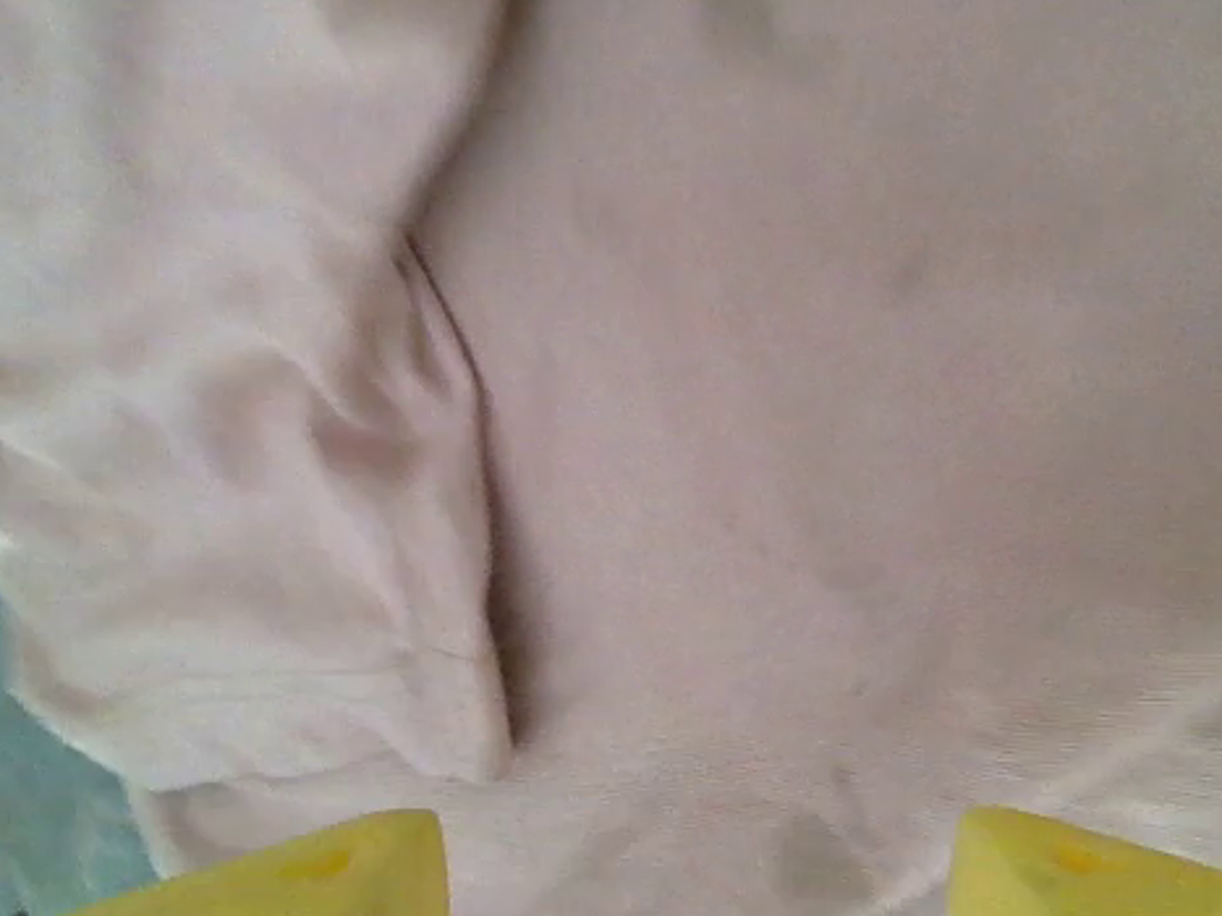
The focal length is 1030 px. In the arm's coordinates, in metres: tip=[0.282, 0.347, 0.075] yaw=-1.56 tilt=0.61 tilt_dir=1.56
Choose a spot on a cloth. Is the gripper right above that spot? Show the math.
Cloth: at (972, 263)
Where the gripper would land: (945, 585)
Gap right in the picture ~ -0.002 m
Gap up in the picture ~ 0.043 m
Picture right, in the arm's axes = (cos(yaw), sin(yaw)) = (cos(-1.56), sin(-1.56)) = (0.011, -1.000)
Picture up, in the arm's axes = (-sin(yaw), cos(yaw)) = (1.000, 0.011)
Move = gap right * picture right + gap up * picture up = -0.002 * (0.011, -1.000) + 0.043 * (1.000, 0.011) = (0.043, 0.002) m
Target = tip + move = (0.282, 0.347) + (0.043, 0.002) = (0.325, 0.349) m
Length of the move = sqrt(0.043**2 + 0.002**2) = 0.043 m
Lined up (within 0.02 m)? 0.043 >= 0.02, so no
